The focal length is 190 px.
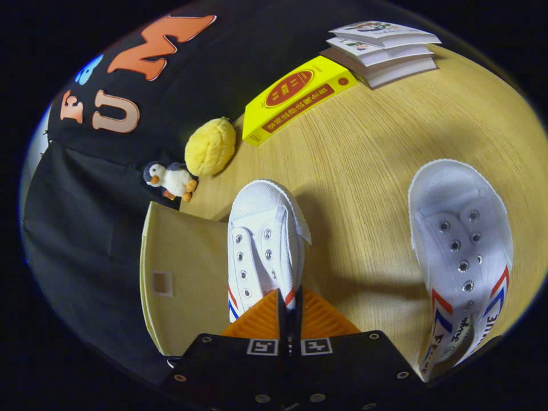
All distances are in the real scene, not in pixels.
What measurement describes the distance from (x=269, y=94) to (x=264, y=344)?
1.619 feet

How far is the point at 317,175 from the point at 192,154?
13.47 inches

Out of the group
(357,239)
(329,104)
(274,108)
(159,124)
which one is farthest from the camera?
(159,124)

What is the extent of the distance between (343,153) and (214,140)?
319 millimetres

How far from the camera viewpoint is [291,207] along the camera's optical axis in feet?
0.480

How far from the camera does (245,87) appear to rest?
52.5 cm

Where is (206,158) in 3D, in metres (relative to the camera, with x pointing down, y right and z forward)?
(-0.134, -0.169, 0.432)

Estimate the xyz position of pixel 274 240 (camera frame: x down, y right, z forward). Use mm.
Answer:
(30, 0, 139)

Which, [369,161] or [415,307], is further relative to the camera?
[369,161]

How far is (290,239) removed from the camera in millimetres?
134

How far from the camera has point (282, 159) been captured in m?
0.314

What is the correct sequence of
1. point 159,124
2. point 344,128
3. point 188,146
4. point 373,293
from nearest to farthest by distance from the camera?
point 373,293 < point 344,128 < point 188,146 < point 159,124

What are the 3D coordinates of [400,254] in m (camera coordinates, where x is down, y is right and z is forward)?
(0.050, 0.114, 0.137)

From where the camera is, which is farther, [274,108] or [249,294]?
[274,108]

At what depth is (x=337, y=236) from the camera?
0.637 feet

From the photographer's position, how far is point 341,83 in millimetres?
245

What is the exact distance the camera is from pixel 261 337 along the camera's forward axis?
7.3 centimetres

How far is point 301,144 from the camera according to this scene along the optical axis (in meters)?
0.290

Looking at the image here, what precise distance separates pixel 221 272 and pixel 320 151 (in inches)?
10.07

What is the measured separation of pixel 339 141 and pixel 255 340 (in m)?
0.261

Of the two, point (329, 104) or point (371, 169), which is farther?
point (329, 104)

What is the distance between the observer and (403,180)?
0.155 m

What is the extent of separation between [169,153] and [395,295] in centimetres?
107.5
